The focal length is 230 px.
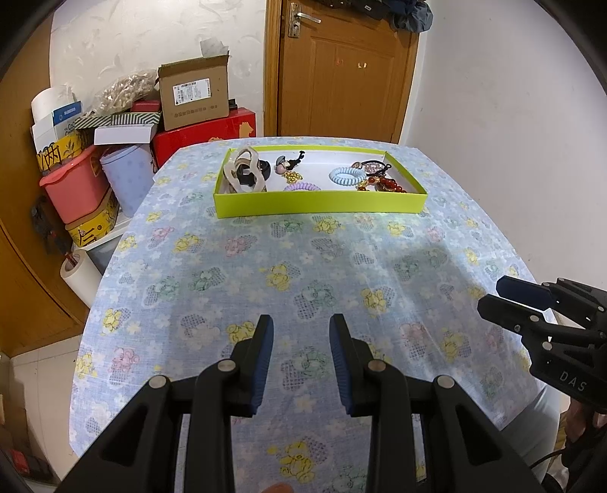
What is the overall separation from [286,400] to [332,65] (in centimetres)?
122.0

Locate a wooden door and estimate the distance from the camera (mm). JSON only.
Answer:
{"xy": [341, 68], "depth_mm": 828}

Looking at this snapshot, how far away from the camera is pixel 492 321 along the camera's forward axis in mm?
119

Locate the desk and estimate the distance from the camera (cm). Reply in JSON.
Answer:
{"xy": [213, 243], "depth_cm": 23.9}

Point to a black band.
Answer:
(264, 168)

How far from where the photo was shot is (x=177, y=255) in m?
0.224

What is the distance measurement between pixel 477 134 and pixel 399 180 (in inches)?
43.62

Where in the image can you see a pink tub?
[76, 185]

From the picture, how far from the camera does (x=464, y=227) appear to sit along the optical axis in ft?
0.964

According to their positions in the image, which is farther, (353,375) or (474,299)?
(474,299)

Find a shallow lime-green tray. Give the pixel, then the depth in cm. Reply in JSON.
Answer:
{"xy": [318, 203], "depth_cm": 27.0}

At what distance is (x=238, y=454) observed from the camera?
110 mm

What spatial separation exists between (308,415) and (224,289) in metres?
0.127

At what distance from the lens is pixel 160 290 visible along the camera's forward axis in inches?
7.62

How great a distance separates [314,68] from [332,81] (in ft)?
0.398

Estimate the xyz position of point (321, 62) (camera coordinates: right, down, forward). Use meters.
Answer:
(0.098, -0.903, 0.773)

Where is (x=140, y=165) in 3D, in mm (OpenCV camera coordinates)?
(-528, -314, 589)

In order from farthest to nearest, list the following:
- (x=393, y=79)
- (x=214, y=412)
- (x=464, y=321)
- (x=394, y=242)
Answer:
(x=393, y=79) > (x=394, y=242) > (x=464, y=321) > (x=214, y=412)

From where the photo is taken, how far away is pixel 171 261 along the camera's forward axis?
219 millimetres

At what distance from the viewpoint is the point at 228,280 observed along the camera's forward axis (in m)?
0.208

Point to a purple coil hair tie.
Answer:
[302,186]

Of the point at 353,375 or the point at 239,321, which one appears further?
the point at 239,321

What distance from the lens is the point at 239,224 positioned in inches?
10.28
